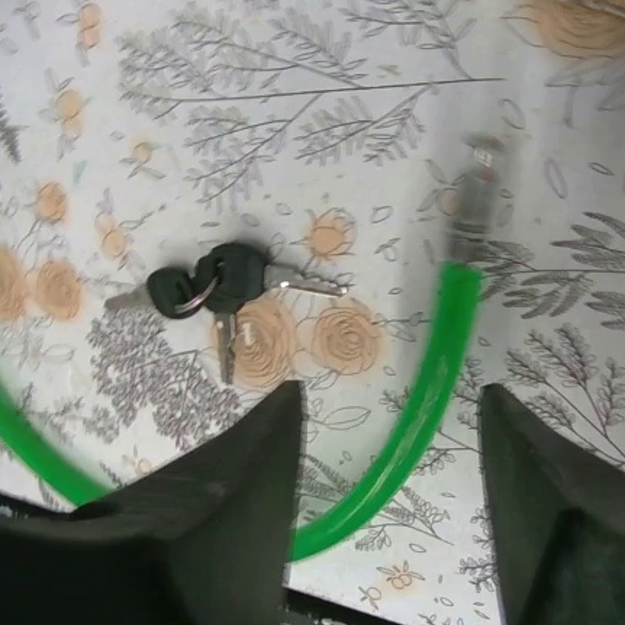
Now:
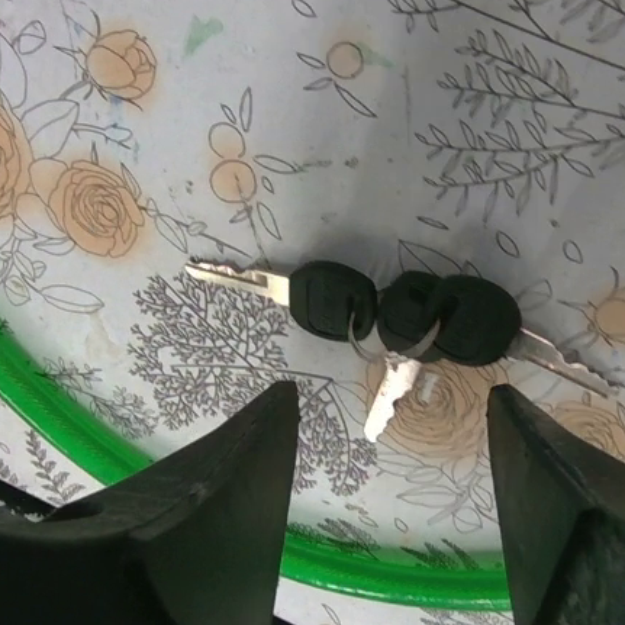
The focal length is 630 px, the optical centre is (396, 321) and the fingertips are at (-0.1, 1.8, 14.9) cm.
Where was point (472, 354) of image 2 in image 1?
[245, 292]
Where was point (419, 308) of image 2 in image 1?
[208, 274]
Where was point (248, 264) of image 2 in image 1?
[132, 290]
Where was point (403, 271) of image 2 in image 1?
[200, 258]
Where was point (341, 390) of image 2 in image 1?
[204, 356]
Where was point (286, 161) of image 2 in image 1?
[134, 220]
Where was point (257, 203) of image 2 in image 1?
[128, 251]
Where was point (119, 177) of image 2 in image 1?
[64, 265]
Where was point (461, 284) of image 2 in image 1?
[223, 249]
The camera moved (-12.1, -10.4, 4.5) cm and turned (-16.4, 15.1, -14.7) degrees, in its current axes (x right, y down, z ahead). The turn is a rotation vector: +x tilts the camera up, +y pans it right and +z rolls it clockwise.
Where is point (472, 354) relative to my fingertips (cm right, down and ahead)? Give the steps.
In image 1: (245, 292)
Lens distortion: small
With the camera's turn undone = (245, 292) rotated by (16.4, -15.1, 14.7) degrees = (76, 21)
Shift in x = 76 - 472 = -396 px
Pixels from centre = 76 - 396 = -320 px
Depth = (focal length * move right - pixels from centre * move ahead) / shift = (630 * (-12.1) - (-320) * 4.5) / (-396) = (-7623 - (-1440)) / (-396) = -6183 / (-396) = 15.6 cm
Right of the camera = (x - centre x) * depth / focal length = (472 - 396) * 15.6 / 630 = 1.9 cm
Down from the camera = (y - centre y) * depth / focal length = (354 - 321) * 15.6 / 630 = 0.8 cm
From the fingertips = (right, down, depth) - fingertips = (1.9, 0.8, 15.6) - (-0.1, 1.8, 14.9) = (2.0, -1.0, 0.7) cm
Between the fingers? maybe
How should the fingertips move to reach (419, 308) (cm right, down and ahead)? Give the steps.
In image 1: (208, 274)
Lens distortion: small
With the camera's turn undone = (208, 274) rotated by (16.4, -15.1, 14.7) degrees = (31, -18)
Shift in x = 31 - 419 = -388 px
Pixels from centre = 31 - 396 = -365 px
Depth = (focal length * move right - pixels from centre * move ahead) / shift = (630 * (-12.1) - (-365) * 4.5) / (-388) = (-7623 - (-1642.5)) / (-388) = -5980.5 / (-388) = 15.4 cm
Right of the camera = (x - centre x) * depth / focal length = (419 - 396) * 15.4 / 630 = 0.6 cm
Down from the camera = (y - centre y) * depth / focal length = (308 - 321) * 15.4 / 630 = -0.3 cm
From the fingertips = (right, down, depth) - fingertips = (0.6, -0.3, 15.4) - (-0.1, 1.8, 14.9) = (0.7, -2.1, 0.5) cm
Between the fingers? no
